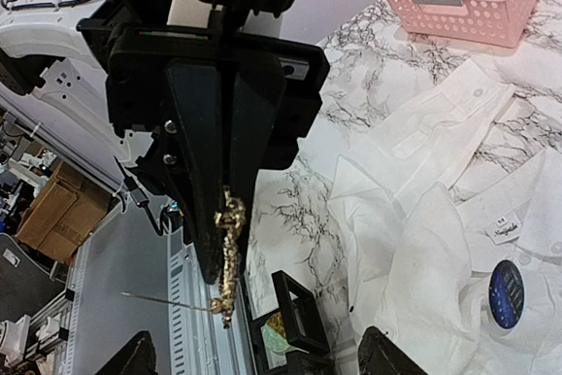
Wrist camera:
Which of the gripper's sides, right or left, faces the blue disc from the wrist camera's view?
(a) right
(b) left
(a) right

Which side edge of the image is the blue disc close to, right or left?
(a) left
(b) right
(b) right

